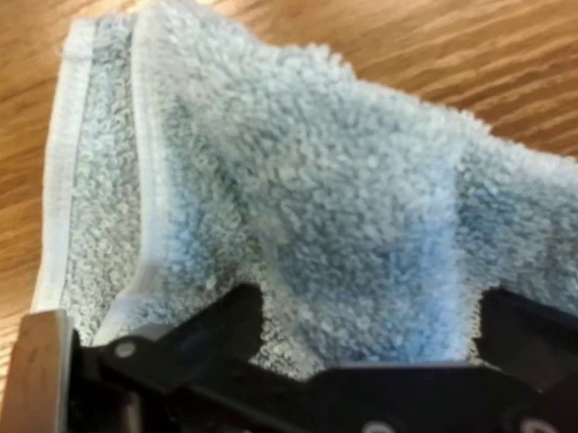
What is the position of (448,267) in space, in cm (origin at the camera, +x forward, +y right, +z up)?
(12.7, 4.6, -1.5)

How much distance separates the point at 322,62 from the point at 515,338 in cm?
9.0

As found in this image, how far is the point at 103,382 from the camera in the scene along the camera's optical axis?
0.304 ft

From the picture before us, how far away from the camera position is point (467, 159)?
4.68 inches

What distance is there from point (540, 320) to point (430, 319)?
2.8 cm

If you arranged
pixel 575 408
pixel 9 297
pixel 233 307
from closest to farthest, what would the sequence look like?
pixel 575 408, pixel 233 307, pixel 9 297

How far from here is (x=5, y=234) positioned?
14.8 centimetres

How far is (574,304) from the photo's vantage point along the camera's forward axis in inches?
4.82

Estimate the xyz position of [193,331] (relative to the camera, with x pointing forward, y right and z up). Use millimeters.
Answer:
(108, -23, -28)

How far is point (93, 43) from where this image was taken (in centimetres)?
12.5

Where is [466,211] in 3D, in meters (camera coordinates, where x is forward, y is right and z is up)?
(0.123, 0.049, 0.001)

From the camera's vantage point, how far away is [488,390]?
0.085 meters

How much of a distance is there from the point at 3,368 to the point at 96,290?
5.9cm

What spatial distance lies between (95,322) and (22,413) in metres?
0.059

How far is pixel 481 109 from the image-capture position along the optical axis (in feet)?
0.429

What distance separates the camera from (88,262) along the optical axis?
13.6cm

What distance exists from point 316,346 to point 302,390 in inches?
2.19

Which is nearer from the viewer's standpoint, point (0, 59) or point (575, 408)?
point (575, 408)

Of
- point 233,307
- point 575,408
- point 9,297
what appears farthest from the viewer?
point 9,297

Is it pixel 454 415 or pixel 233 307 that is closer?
pixel 454 415

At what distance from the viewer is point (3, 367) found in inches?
6.30

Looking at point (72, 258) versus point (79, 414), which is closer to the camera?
point (79, 414)

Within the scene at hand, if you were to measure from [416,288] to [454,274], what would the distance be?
12 millimetres
